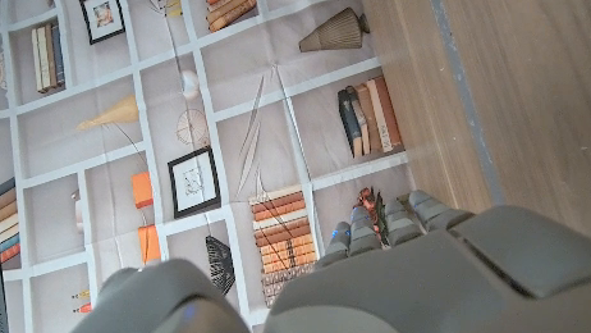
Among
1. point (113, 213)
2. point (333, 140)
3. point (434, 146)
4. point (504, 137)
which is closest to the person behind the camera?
point (504, 137)

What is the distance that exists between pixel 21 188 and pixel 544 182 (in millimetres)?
906

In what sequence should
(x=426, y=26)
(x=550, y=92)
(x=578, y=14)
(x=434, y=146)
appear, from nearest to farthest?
(x=578, y=14) → (x=550, y=92) → (x=426, y=26) → (x=434, y=146)

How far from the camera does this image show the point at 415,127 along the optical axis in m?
0.400

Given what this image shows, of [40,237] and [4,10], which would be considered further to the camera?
[4,10]

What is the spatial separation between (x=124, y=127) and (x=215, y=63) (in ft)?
0.752

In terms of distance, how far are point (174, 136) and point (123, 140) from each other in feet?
0.384

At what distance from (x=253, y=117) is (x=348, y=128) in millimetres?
186

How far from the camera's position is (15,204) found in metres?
0.672

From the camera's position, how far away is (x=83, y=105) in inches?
26.35

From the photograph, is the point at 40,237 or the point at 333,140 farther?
the point at 40,237

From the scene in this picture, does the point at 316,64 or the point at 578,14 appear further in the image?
the point at 316,64

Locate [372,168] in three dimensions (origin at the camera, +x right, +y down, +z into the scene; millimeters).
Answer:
(141, 3, 503)

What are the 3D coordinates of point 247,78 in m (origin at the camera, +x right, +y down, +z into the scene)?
(-0.092, -0.159, 0.584)

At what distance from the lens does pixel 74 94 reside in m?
0.680

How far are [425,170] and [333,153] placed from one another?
174 millimetres

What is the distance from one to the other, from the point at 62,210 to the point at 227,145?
1.253 feet

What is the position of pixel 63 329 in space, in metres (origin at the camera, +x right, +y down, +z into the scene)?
(-0.458, 0.300, 0.598)

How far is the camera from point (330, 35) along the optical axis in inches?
21.72

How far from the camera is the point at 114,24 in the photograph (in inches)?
26.94

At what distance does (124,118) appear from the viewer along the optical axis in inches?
25.12

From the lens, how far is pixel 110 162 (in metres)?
0.631

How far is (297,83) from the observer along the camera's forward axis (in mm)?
558
